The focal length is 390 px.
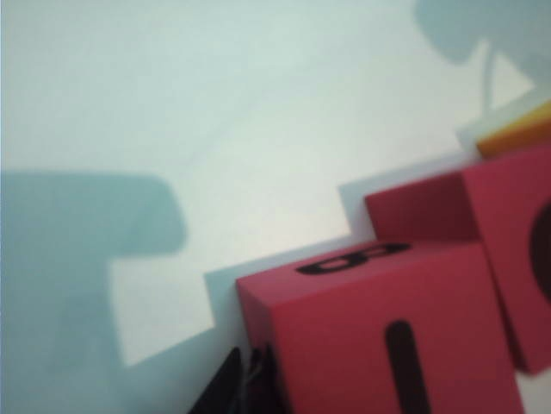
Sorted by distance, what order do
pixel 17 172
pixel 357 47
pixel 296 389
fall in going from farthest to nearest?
pixel 357 47 → pixel 17 172 → pixel 296 389

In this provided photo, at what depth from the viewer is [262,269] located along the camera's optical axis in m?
0.127

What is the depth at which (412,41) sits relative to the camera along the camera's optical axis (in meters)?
0.145

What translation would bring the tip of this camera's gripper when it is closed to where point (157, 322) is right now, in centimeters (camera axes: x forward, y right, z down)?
(2.5, -2.9, -0.3)

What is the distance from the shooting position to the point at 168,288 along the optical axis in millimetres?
121

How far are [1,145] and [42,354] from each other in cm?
6.2

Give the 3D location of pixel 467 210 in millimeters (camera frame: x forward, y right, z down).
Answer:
(88, 41, 0)

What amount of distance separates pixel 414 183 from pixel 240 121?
0.194ft

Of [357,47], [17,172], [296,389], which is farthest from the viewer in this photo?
[357,47]

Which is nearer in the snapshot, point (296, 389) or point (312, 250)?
point (296, 389)

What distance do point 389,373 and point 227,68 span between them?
102mm

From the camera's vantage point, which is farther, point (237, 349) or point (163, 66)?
point (163, 66)

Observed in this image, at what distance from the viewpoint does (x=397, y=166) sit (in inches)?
5.52

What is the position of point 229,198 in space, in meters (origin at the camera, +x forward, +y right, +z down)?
(0.127, -0.017, -0.003)

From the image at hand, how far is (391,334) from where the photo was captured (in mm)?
79

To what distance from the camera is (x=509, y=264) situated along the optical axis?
3.42 inches

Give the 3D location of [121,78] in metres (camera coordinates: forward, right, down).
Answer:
(0.122, -0.050, -0.040)

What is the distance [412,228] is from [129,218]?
8.4cm

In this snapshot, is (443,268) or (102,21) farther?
(102,21)

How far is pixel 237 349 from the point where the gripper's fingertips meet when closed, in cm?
0.5

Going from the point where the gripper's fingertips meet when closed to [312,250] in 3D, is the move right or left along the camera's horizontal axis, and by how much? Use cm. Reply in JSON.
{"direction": "right", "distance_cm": 1.9}

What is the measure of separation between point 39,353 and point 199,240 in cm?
5.5

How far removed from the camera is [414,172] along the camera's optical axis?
0.141 m

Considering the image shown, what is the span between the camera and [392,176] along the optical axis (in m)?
0.139

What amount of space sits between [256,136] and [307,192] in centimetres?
2.6

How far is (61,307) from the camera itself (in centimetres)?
11.4

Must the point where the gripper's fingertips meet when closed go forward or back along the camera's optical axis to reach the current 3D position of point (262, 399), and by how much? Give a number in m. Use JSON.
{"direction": "back", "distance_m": 0.018}
